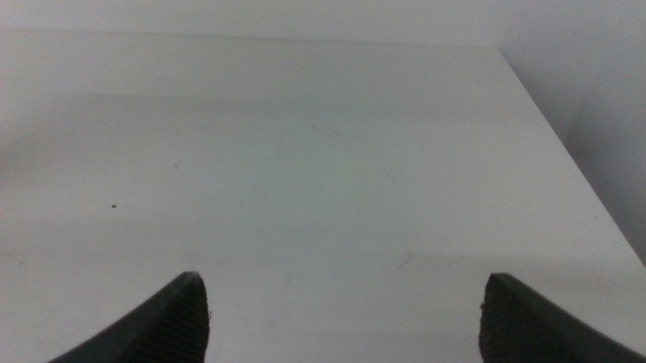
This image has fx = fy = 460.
* **point (629, 61) depth (from camera):** 56.3 centimeters
* **more distant of point (13, 46) / point (616, 315):** point (13, 46)
* **est. distance point (322, 120) to point (13, 46):** 39.1 centimeters
